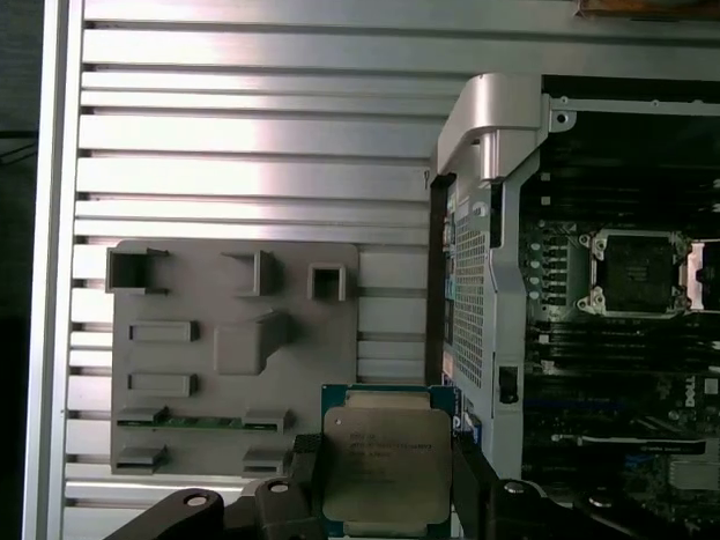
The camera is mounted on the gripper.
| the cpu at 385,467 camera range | 15.0 cm |
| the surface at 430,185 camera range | 39.9 cm |
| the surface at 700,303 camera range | 37.9 cm |
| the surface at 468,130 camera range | 25.8 cm |
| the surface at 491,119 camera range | 24.7 cm |
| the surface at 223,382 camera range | 40.7 cm |
